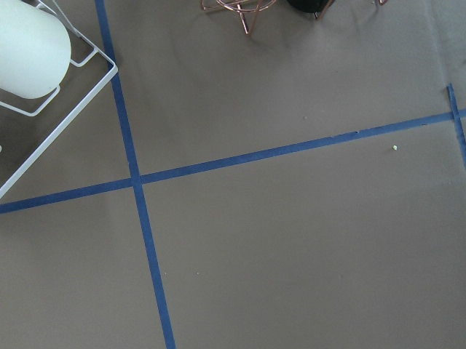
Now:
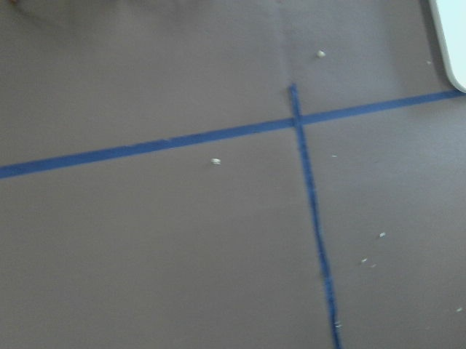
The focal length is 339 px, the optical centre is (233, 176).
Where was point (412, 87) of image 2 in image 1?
out of view
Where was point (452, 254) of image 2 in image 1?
out of view
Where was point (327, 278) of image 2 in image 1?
out of view
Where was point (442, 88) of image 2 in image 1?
out of view
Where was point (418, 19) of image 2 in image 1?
out of view
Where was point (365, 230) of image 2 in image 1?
out of view
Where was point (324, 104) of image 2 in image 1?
out of view
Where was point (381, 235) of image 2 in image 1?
out of view
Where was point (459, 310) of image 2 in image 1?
out of view
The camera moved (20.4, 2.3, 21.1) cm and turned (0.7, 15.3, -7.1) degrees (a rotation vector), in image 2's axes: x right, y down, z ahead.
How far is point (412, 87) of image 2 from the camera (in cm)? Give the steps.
Same point in image 1: out of view, so can't triangulate
Depth ≈ 41.2 cm
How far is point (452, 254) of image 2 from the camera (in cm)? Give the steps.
Same point in image 1: out of view, so can't triangulate
Depth ≈ 41.9 cm
